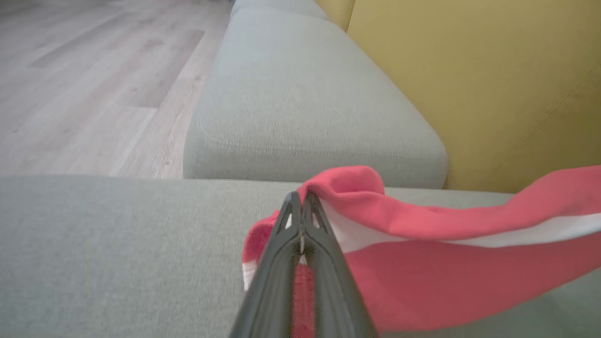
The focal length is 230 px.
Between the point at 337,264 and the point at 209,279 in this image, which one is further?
the point at 209,279

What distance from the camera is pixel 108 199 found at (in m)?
0.238

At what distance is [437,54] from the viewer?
1.979 ft

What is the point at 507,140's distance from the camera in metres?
0.437

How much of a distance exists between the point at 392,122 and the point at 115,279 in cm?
51.3

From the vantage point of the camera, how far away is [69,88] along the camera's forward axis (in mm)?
977

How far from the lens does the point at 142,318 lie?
163mm

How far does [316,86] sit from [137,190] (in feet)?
1.357

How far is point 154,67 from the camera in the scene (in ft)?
4.100

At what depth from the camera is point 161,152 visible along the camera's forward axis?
812 mm

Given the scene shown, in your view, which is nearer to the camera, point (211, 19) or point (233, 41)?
point (233, 41)

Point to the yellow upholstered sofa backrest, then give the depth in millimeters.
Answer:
(469, 70), 508 millimeters

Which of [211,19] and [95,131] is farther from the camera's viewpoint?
[211,19]

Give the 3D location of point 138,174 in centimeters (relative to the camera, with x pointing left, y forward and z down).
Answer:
(51.4, 71.9, -1.3)

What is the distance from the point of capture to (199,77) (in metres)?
1.263

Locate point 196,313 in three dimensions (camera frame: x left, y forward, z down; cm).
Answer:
(7.9, 17.0, 10.2)

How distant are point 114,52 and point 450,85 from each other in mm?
1723

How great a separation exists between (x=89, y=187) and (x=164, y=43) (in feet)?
5.600
